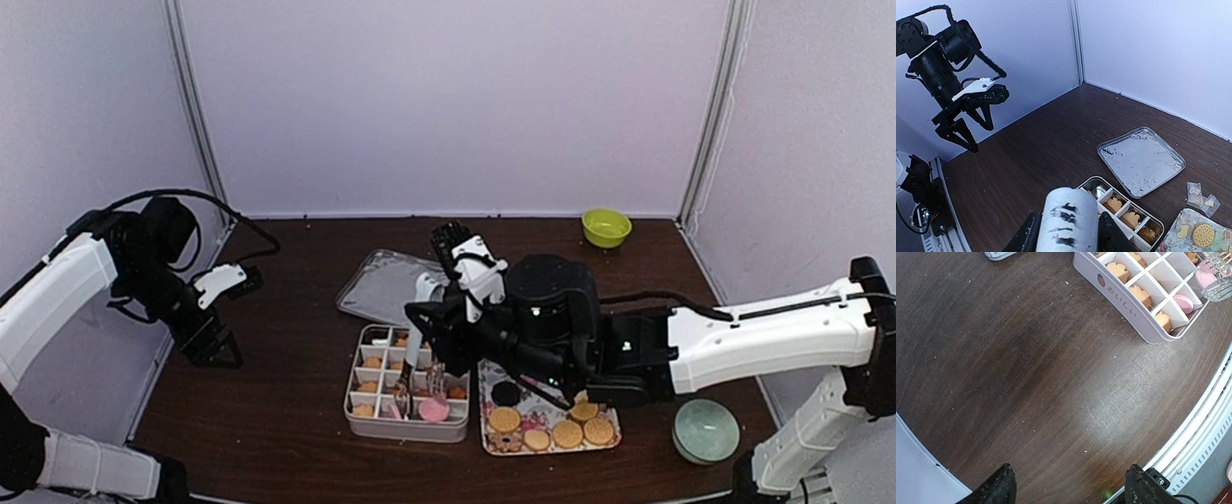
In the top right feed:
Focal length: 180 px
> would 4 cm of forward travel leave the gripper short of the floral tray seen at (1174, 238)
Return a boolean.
true
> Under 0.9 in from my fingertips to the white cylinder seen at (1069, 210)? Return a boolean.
false
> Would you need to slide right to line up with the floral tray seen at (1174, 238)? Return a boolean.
true
